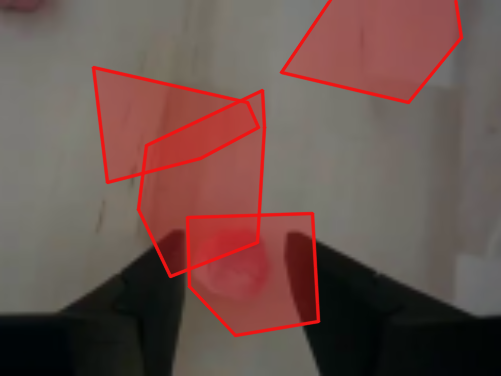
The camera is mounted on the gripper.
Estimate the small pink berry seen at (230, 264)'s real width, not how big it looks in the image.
1.2 in
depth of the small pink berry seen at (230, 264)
5.1 in
